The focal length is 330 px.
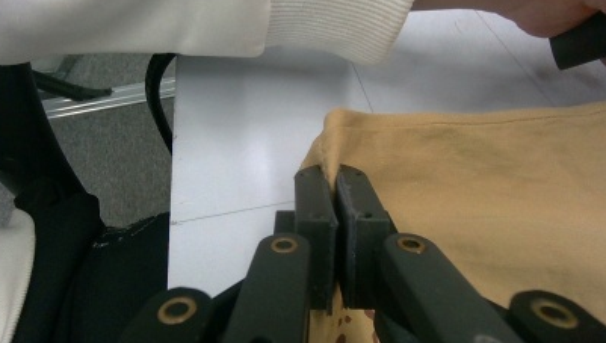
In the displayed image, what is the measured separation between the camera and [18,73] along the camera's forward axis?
231mm

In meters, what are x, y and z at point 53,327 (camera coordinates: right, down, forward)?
(-0.151, 0.094, 0.194)

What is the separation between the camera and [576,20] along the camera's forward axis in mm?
147

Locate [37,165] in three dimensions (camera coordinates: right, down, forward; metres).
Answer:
(-0.231, -0.005, 0.279)

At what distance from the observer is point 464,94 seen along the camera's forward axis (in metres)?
0.183

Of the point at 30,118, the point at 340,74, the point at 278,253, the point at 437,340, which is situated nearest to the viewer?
the point at 437,340

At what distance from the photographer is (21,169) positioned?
10.93 inches

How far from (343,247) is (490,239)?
7.1 centimetres

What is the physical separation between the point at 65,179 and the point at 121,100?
0.895 metres

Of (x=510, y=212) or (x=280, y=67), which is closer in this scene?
(x=510, y=212)

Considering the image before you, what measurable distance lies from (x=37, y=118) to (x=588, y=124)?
371 mm

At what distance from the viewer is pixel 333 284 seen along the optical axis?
0.081 m

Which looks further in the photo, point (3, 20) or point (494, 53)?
point (494, 53)

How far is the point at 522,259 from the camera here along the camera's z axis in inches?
4.48

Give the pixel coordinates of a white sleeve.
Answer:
[204,21]

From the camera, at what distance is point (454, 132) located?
153 millimetres

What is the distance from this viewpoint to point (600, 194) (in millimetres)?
139

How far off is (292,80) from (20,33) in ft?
0.416
